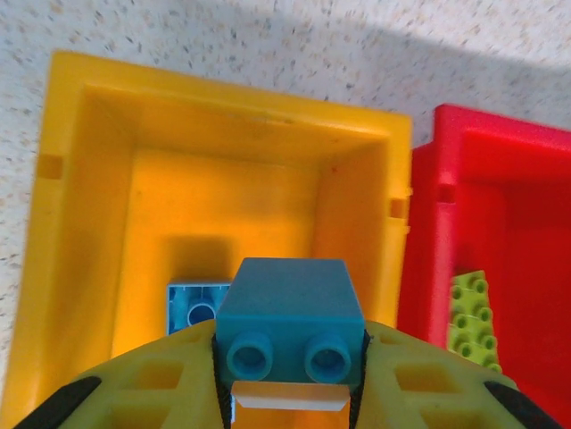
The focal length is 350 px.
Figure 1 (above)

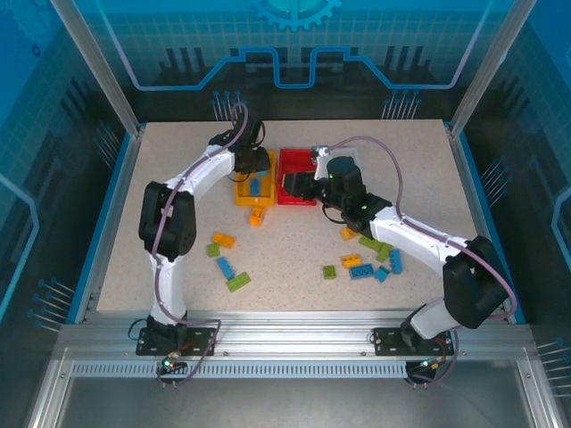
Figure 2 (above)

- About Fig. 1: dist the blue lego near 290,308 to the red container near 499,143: 119 mm
